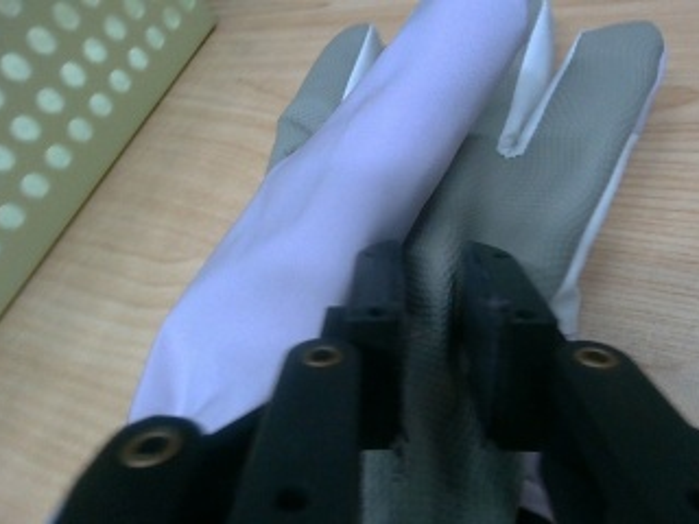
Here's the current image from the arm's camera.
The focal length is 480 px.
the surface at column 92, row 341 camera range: 17.2 centimeters
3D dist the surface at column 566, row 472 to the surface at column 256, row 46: 23.6 centimeters
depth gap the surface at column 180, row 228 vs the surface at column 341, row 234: 9.4 centimeters
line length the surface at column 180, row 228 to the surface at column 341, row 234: 11.4 centimeters
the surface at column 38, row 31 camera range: 18.5 centimeters
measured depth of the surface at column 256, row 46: 24.1 centimeters
